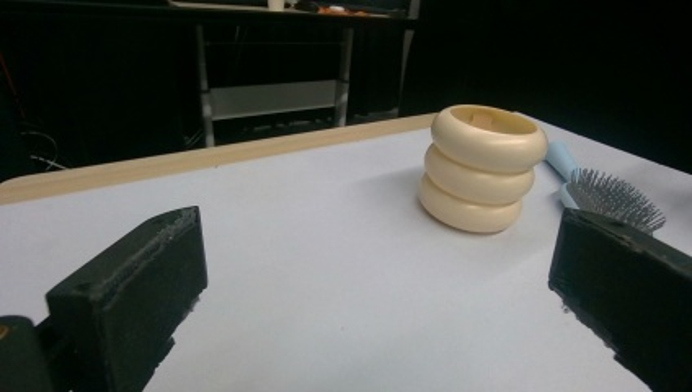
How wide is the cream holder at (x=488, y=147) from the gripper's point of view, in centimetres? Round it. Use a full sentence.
The physical width of the cream holder at (x=488, y=147) comes out to 10cm.

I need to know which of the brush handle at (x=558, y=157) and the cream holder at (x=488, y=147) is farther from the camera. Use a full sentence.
Given the brush handle at (x=558, y=157) and the cream holder at (x=488, y=147), the farther one from the lens is the brush handle.

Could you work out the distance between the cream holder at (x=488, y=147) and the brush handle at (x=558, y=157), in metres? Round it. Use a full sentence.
The Euclidean distance from the cream holder at (x=488, y=147) to the brush handle at (x=558, y=157) measures 0.26m.

